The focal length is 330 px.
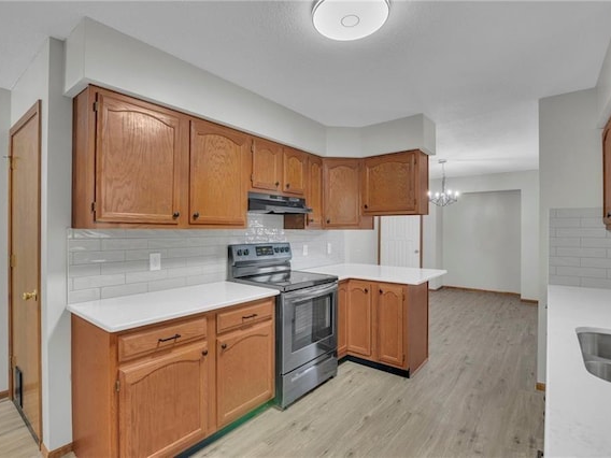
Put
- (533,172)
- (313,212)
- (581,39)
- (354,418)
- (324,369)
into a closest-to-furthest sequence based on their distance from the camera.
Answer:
(581,39) < (354,418) < (324,369) < (313,212) < (533,172)

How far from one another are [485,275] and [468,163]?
2669 millimetres

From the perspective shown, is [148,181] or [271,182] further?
[271,182]

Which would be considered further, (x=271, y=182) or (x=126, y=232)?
(x=271, y=182)

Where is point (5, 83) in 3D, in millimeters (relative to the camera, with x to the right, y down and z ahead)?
(-2200, -1070, 2368)

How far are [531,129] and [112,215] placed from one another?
13.6 ft

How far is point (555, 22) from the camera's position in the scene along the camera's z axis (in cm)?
180

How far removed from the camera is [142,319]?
1663 millimetres

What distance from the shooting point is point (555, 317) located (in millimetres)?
1815

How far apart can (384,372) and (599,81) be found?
9.27 feet

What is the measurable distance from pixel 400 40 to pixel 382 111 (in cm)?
122

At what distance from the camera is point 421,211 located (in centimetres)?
338

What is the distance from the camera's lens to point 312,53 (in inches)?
82.9

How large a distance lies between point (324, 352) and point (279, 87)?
2230 mm

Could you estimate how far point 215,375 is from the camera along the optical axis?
2.06 meters

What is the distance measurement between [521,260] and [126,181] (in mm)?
6797

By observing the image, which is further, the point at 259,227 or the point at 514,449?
the point at 259,227

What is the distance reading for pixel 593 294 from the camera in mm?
2434

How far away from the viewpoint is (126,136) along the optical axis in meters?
1.93

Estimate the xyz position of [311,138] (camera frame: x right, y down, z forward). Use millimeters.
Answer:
(56, -922, 3387)

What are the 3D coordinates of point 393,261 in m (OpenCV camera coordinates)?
(1.72, 0.65, 6.66)

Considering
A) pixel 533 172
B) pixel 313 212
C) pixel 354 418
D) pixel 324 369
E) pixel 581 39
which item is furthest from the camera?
pixel 533 172

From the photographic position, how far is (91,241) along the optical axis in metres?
2.02
